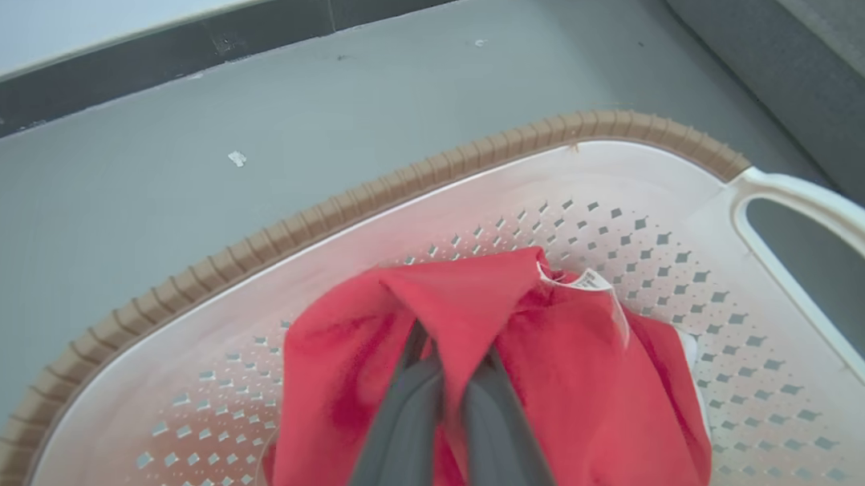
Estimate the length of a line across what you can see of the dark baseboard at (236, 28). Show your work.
Physical span ≈ 4.1 cm
Edges: (230, 8), (245, 57)
Apparent span = √((245 − 230)² + (57 − 8)²) = 51 px
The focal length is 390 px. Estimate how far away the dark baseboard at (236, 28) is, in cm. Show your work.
Depth = focal length × physical span ÷ apparent span = 390 × 4.1 ÷ 51 = 31.4 cm
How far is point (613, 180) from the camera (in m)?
0.17
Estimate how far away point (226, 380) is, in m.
0.16
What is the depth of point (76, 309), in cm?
25.4
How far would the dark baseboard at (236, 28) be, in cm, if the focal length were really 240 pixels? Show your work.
Depth = focal length × physical span ÷ apparent span = 240 × 4.1 ÷ 51 = 19.3 cm
